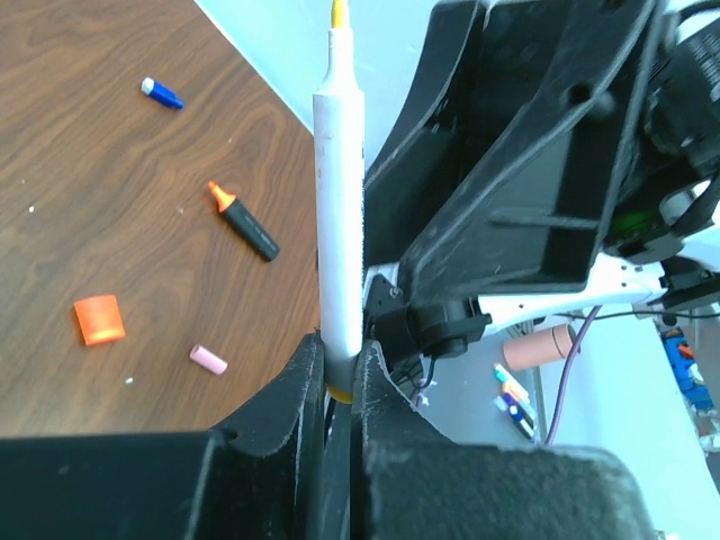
Operator: Assuming the fingertips can cover 400 millimetres in a straight line, is the pink cap at pixel x=200, y=354 too far for them to reach?
Robot: no
Operator: Tell me if the fingertips are on the left or right side of the orange cap at pixel x=98, y=312 as seen in the image.
Robot: right
